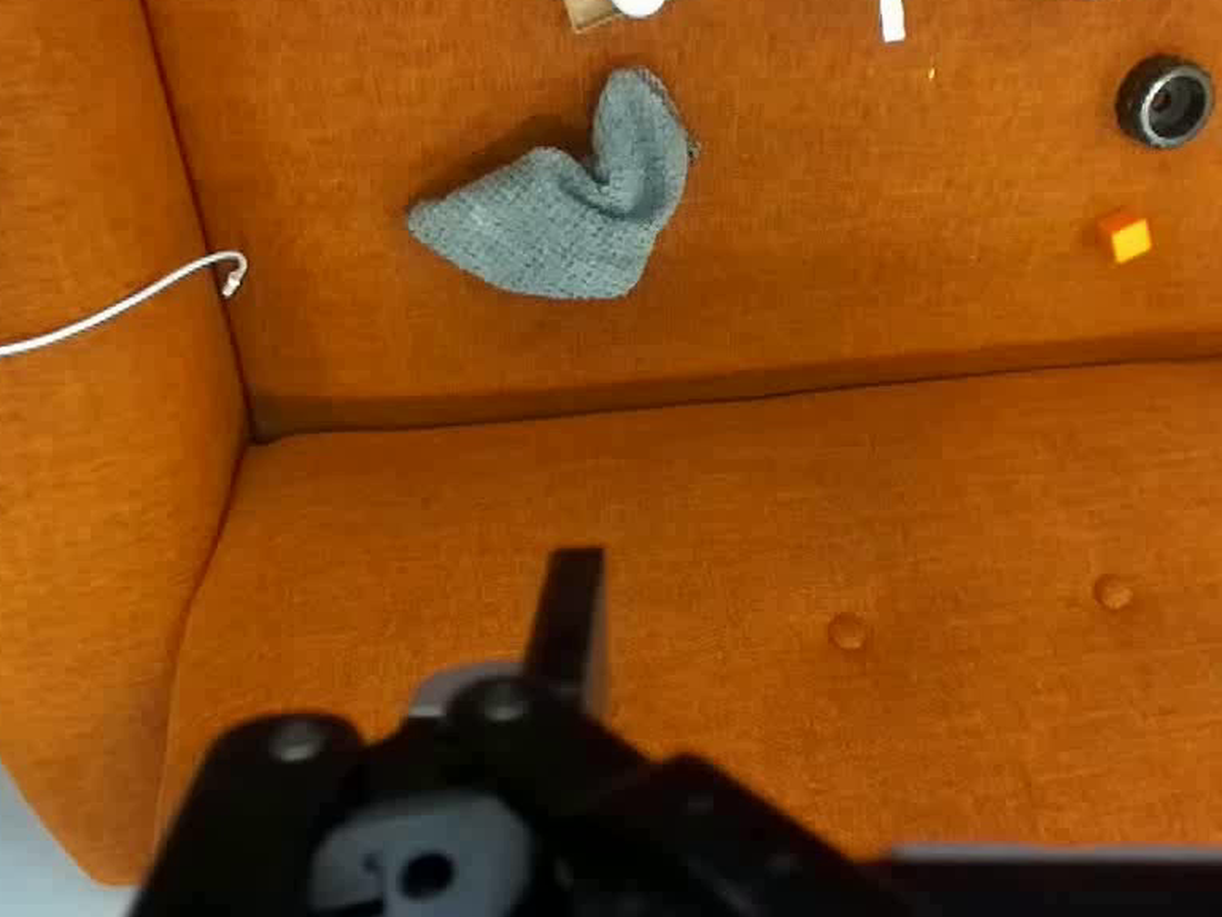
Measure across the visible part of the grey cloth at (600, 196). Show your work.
Real size ≈ 16.1 cm
Edge pixels: (479, 277), (688, 138)
Size in the image = √((688 - 479)² + (277 - 138)²) = 251 px
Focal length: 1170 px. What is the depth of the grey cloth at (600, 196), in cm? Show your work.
Depth = focal length × real size / size in the image = 1170 × 16.1 / 251 = 75.0 cm
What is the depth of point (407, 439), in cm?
83.7
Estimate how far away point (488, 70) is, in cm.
73.4
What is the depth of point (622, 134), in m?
0.73
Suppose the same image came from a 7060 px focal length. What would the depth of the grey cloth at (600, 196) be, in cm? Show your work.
Depth = focal length × real size / size in the image = 7060 × 16.1 / 251 = 452.9 cm
